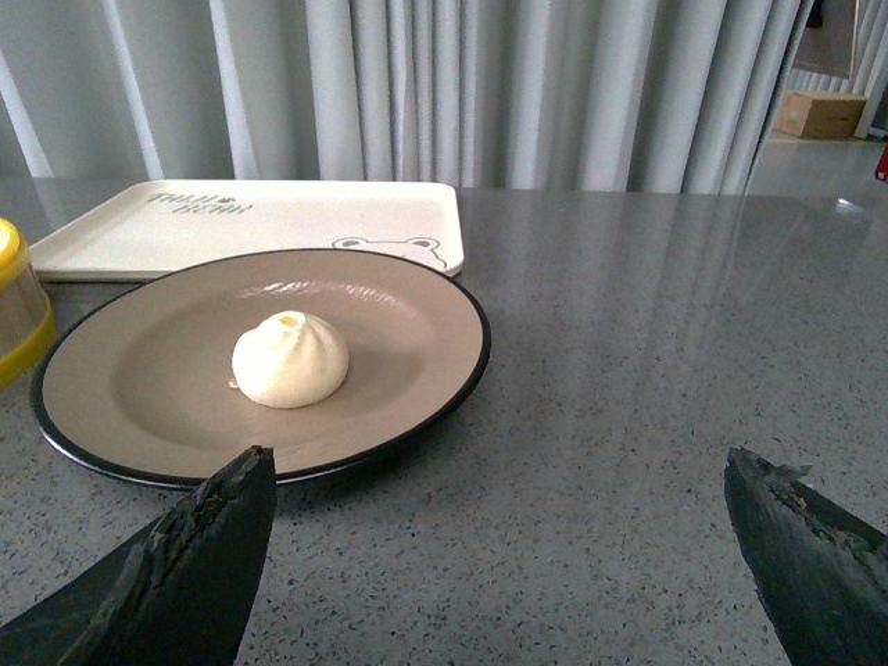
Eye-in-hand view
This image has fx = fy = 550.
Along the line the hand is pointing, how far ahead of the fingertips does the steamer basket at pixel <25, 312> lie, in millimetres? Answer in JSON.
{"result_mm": 234}
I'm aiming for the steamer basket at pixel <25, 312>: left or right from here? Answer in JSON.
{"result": "left"}
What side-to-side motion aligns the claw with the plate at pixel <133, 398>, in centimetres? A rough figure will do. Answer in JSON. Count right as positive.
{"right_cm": -16}
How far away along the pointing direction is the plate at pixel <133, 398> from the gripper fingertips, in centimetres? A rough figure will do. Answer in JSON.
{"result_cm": 14}
